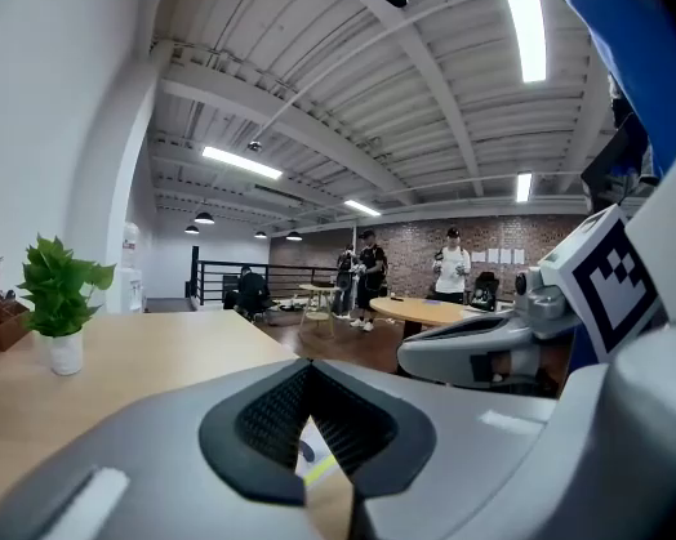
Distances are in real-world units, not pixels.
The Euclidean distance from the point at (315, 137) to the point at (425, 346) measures 2.73 m.
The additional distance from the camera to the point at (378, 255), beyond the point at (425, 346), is 2.79 m.
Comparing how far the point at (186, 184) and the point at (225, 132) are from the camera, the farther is the point at (186, 184).
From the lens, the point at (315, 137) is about 2.19 m away.
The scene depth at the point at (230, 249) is 4.77 m.
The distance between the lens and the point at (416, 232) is 4.87 m.
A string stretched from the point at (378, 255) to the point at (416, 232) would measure 2.51 m.
